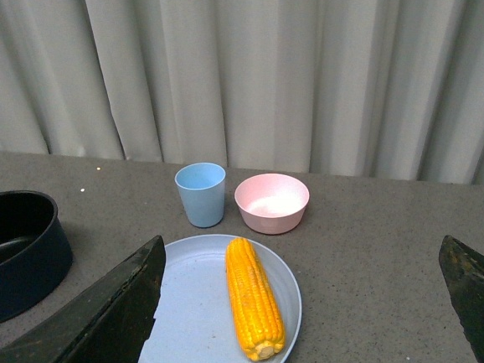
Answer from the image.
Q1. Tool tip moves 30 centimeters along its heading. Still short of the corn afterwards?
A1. nope

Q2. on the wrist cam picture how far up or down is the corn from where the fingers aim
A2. 23.2 centimeters down in the tool frame.

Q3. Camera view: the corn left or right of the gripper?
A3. Left.

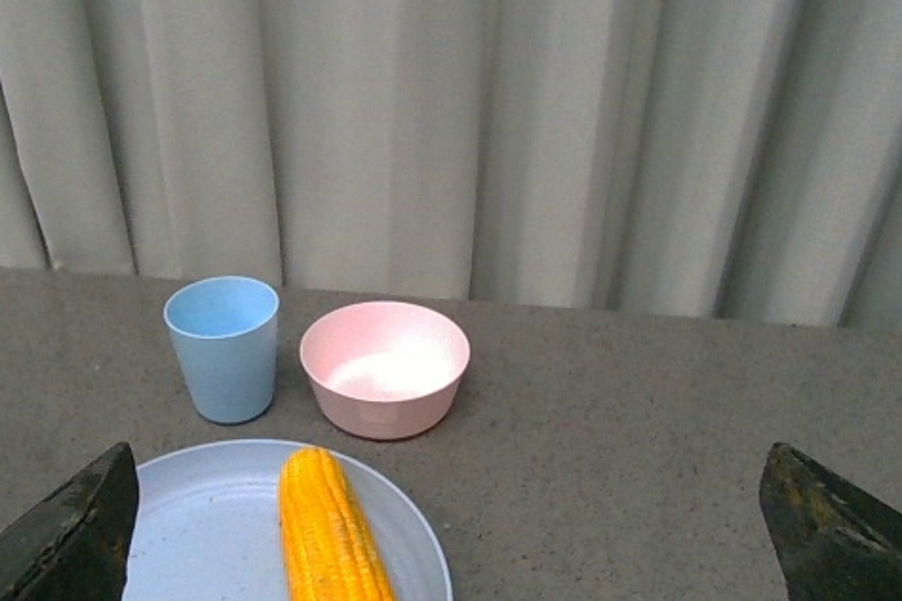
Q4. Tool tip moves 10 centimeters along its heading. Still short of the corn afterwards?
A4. yep

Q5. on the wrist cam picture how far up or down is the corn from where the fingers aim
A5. 23.1 centimeters down in the tool frame.

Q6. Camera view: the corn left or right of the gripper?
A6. Left.

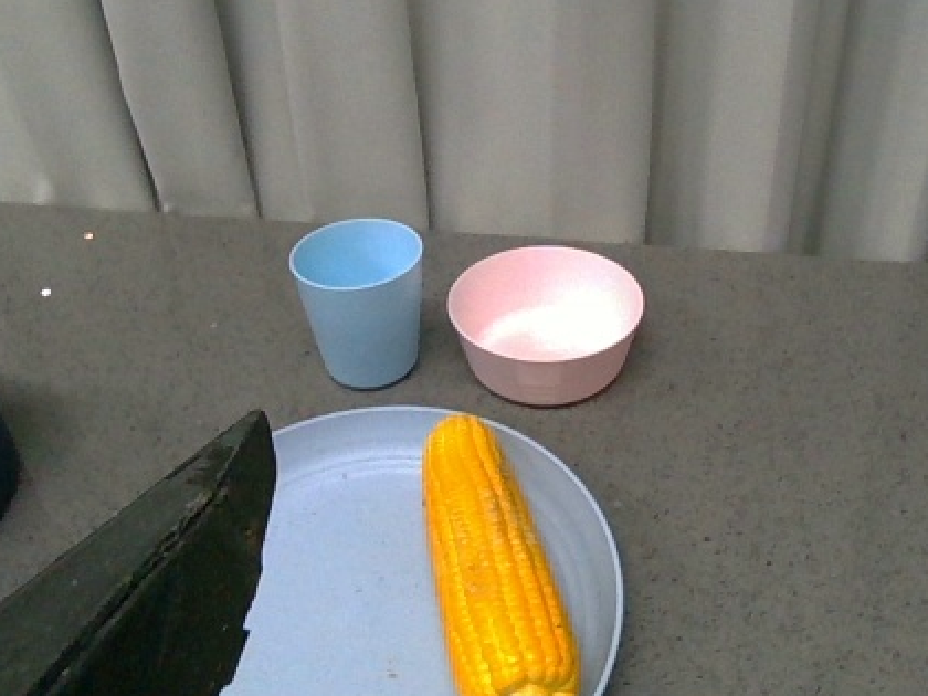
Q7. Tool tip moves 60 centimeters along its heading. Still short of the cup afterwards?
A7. nope

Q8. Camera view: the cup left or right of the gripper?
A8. Left.

